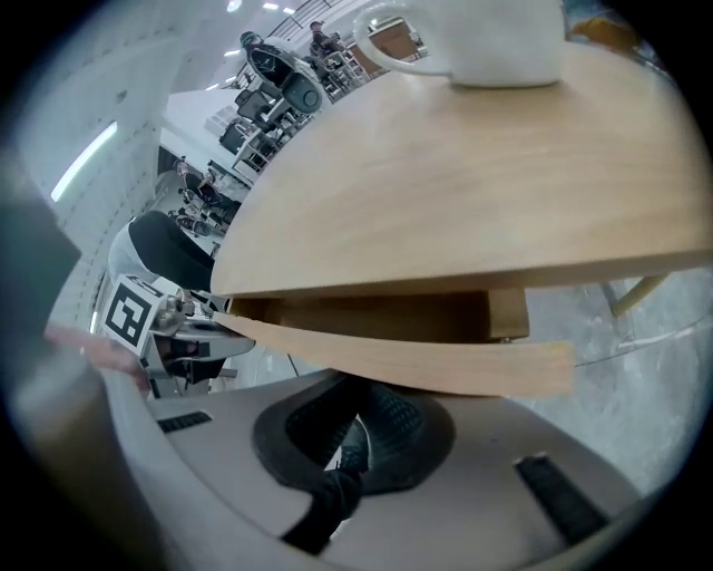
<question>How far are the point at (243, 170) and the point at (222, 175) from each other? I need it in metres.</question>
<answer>0.58</answer>
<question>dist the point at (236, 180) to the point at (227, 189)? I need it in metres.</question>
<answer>0.29</answer>
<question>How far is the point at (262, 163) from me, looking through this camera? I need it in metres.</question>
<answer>2.86</answer>
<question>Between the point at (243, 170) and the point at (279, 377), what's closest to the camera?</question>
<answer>point at (279, 377)</answer>
